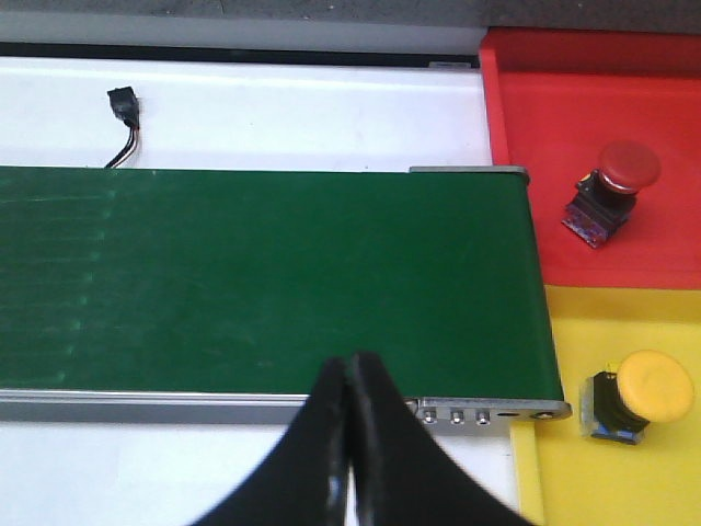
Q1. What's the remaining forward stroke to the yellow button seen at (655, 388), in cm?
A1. around 13.7 cm

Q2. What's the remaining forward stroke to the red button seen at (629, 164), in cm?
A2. around 24.8 cm

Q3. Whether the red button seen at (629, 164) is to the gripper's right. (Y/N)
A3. Y

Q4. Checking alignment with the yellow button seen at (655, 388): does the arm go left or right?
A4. right

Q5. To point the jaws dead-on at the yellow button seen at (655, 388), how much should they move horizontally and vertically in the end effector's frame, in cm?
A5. right: 15.3 cm, down: 9.2 cm

